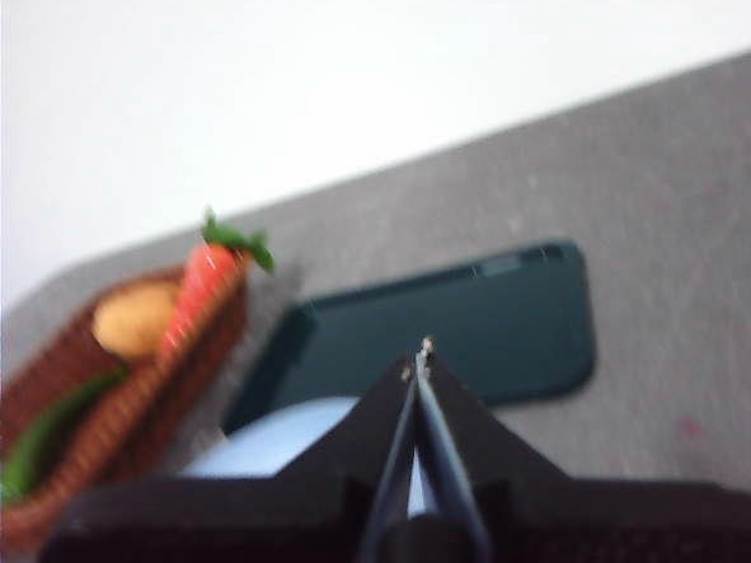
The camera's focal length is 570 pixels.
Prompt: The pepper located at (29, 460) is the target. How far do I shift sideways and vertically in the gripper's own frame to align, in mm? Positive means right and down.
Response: -281, 217

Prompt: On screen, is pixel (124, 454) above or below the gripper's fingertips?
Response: below

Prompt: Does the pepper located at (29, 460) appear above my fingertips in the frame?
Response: no

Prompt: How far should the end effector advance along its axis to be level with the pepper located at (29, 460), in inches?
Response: 9.1

